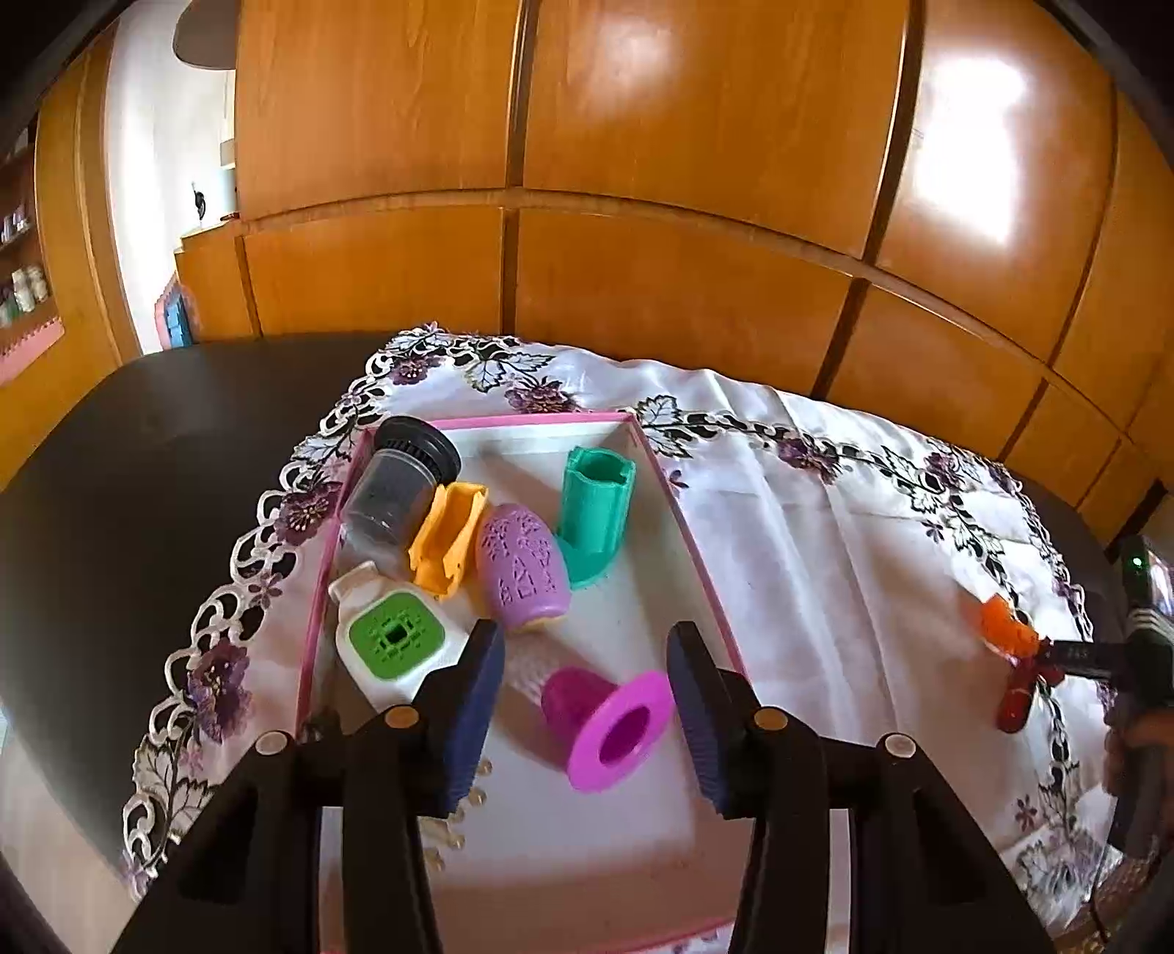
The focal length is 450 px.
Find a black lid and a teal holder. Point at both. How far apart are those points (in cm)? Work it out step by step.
Black lid: pixel (409, 435), depth ≈ 23.6 cm
Teal holder: pixel (596, 478), depth ≈ 23.4 cm
Difference across the image ≈ 10.7 cm
Depth difference = 23.6 - 23.4 = 0.2 cm
Straight-line distance = sqrt(difference across the image^2 + depth difference^2) = sqrt(10.7^2 + 0.2^2) = 10.7 cm
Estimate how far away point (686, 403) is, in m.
0.388
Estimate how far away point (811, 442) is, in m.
0.375
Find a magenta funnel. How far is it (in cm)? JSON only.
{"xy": [609, 726], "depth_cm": 14.8}
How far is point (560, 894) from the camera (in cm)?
13.1
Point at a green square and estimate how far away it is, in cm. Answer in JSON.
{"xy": [397, 634], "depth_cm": 16.4}
